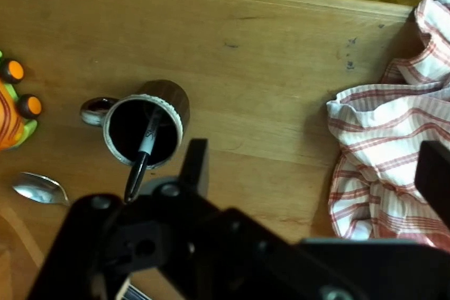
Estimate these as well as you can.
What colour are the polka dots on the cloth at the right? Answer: The cloth doesn't have polka dots; it has a red and white striped or checked pattern.
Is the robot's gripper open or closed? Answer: The gripper is open, with its two black fingers spread well apart.
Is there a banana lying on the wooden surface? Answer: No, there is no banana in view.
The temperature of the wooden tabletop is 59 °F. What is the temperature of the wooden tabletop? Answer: 59 °F
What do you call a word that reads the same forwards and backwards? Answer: It is called a palindrome.
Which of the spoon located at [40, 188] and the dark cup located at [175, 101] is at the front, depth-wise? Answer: The dark cup
